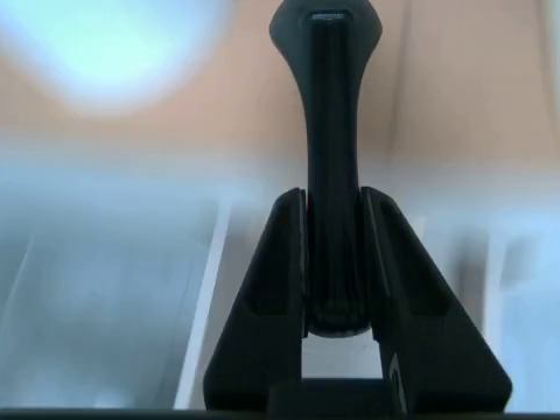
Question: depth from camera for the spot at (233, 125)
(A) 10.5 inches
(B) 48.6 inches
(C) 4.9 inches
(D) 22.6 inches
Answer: (A) 10.5 inches

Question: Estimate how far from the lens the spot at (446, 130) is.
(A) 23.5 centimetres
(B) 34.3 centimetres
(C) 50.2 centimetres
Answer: (A) 23.5 centimetres

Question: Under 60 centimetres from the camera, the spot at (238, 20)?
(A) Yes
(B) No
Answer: (A) Yes

